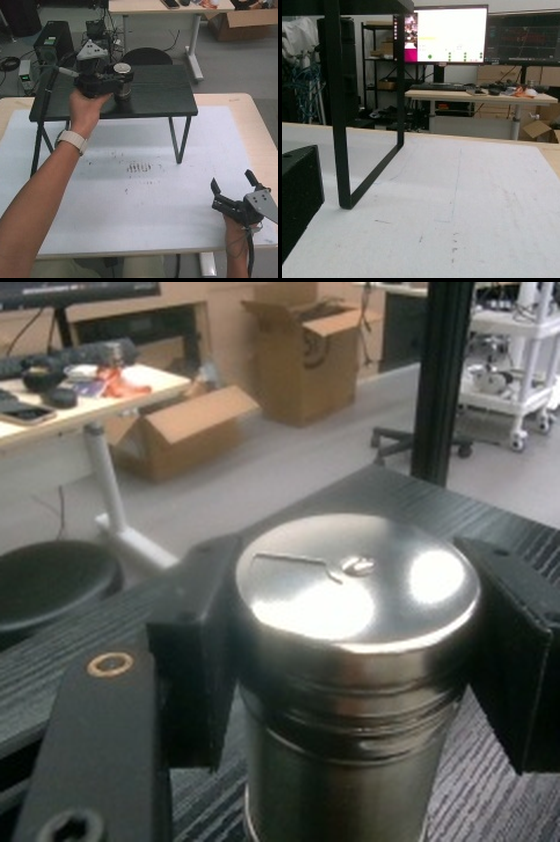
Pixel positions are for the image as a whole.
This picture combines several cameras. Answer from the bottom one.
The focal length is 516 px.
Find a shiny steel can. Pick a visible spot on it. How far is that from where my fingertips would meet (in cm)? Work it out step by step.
Where the fingertips would meet: at (340, 593), depth ~ 11.4 cm
Shiny steel can: at (350, 665), depth ~ 6.4 cm
Ahead = object depth - fingertip depth = 6.4 - 11.4 = -5.0 cm
Right of the fingertips ~ -0.3 cm
Down from the fingertips ~ 0.6 cm
Distance = sqrt(ahead**2 + right**2 + down**2) = sqrt((-5.0)**2 + (-0.3)**2 + 0.6**2) = 5.0 cm
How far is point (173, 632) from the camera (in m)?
0.070
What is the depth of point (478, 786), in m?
0.139
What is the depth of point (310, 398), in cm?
260.7
